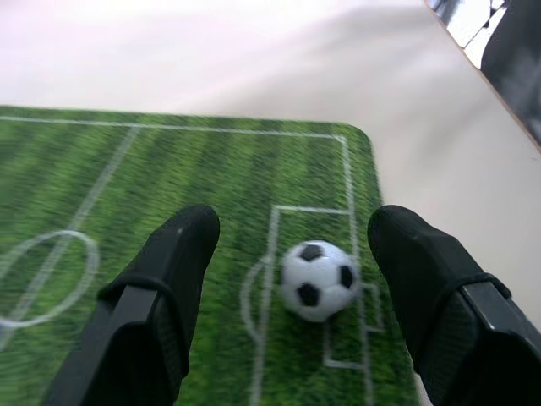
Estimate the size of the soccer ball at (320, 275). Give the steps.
Real span ≈ 2.4 cm
Edges: (283, 300), (349, 257)
Apparent span = √((349 − 283)² + (300 − 257)²) = 79 px
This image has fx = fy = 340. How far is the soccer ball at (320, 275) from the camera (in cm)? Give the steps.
Depth = focal length × real span ÷ apparent span = 340 × 2.4 ÷ 79 = 10.3 cm
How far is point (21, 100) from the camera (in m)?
0.19
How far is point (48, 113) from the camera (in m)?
0.18
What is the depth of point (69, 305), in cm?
10.9
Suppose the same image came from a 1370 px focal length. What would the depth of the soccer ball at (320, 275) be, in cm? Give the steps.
Depth = focal length × real span ÷ apparent span = 1370 × 2.4 ÷ 79 = 41.6 cm
